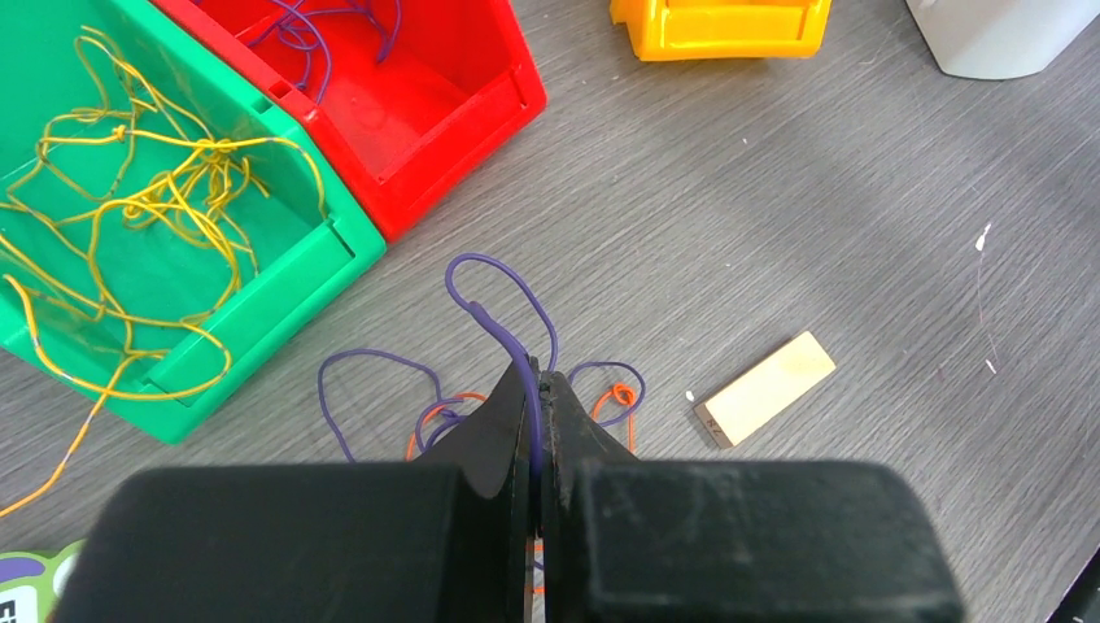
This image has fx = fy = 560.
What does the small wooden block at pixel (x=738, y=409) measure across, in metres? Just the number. 0.024
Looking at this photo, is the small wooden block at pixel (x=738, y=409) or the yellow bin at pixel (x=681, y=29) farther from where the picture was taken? yellow bin
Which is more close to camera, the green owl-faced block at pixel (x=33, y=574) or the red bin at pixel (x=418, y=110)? green owl-faced block
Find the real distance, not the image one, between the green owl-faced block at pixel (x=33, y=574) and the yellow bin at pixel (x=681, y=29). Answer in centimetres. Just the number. 39.4
